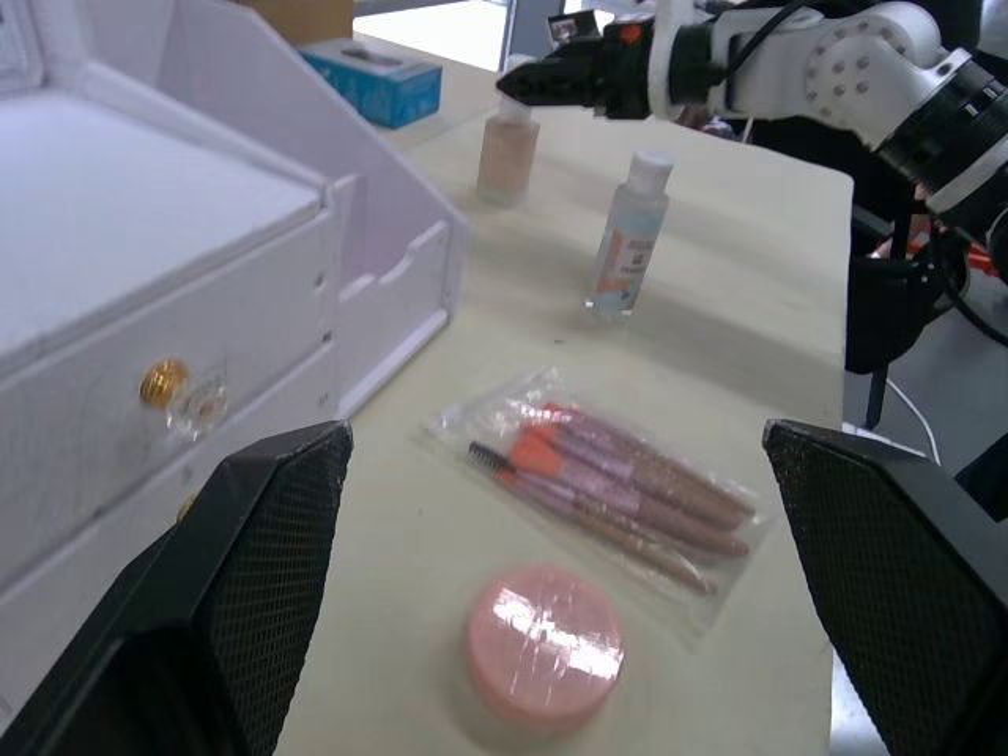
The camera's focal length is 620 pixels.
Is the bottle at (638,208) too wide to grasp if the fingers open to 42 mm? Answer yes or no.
no

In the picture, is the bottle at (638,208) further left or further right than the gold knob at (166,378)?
right

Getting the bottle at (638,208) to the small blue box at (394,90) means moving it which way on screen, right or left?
left

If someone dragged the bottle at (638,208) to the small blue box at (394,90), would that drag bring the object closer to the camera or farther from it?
farther

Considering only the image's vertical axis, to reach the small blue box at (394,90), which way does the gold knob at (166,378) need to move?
up

